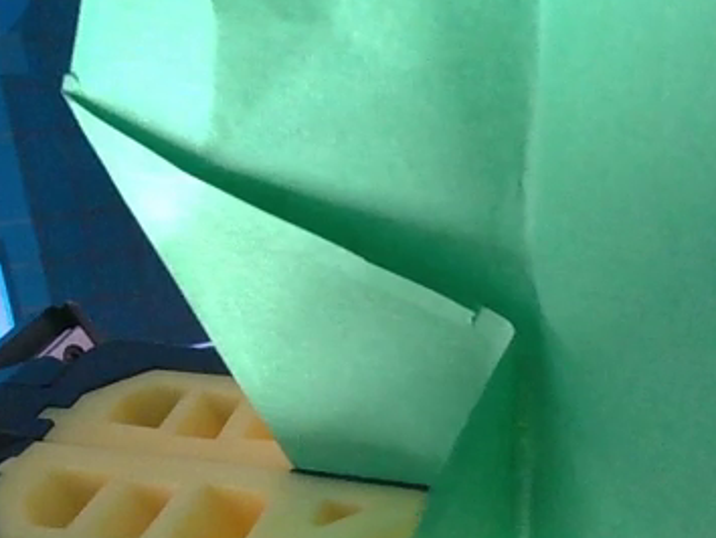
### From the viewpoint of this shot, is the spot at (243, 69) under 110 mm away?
yep

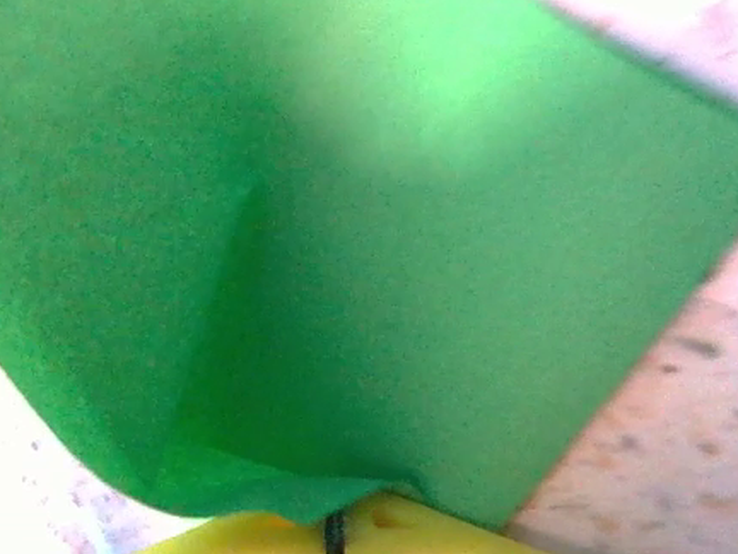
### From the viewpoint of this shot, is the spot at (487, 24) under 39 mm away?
nope

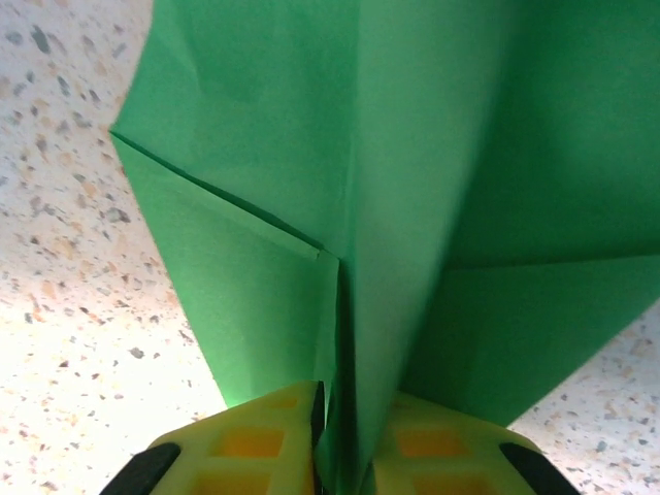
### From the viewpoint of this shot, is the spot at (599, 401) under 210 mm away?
yep

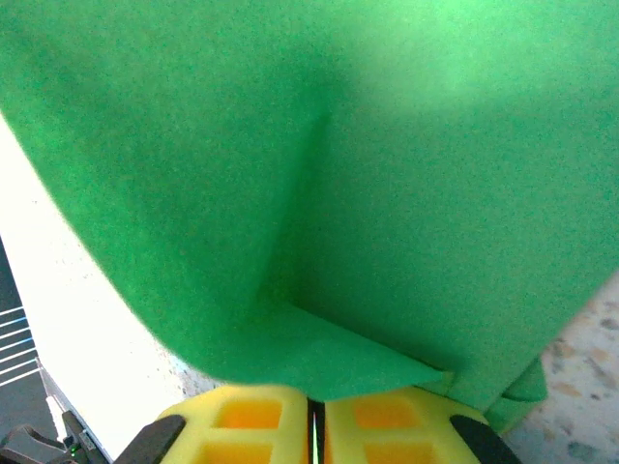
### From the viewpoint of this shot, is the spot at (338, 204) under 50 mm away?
nope

